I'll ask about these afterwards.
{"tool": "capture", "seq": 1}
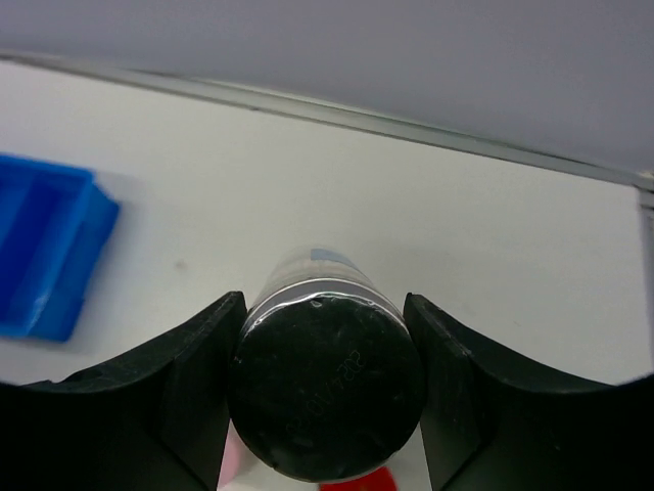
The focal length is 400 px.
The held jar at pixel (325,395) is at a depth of 105 mm.
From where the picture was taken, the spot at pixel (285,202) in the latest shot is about 562 mm away.
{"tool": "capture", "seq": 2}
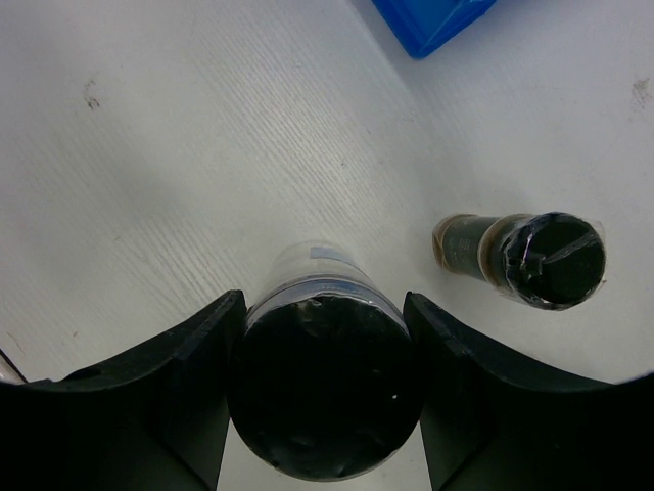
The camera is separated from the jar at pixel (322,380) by 104 mm.
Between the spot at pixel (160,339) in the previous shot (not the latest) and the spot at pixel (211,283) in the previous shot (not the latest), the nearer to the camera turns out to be the spot at pixel (160,339) in the previous shot (not the latest).
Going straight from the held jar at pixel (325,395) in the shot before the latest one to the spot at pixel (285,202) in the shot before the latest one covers 471 mm.
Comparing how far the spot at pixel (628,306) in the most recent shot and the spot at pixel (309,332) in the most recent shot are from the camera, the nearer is the spot at pixel (309,332) in the most recent shot.
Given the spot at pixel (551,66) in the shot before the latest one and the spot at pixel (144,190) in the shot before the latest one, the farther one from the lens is the spot at pixel (144,190) in the shot before the latest one.
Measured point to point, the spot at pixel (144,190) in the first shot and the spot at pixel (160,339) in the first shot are 519 mm apart.
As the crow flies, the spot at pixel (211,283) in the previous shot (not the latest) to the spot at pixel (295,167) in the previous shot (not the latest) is 204 mm.
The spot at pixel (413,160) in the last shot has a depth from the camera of 259 mm.
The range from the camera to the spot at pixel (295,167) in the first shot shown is 583 mm.
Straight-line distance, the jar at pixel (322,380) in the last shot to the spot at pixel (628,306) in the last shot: 277 mm.
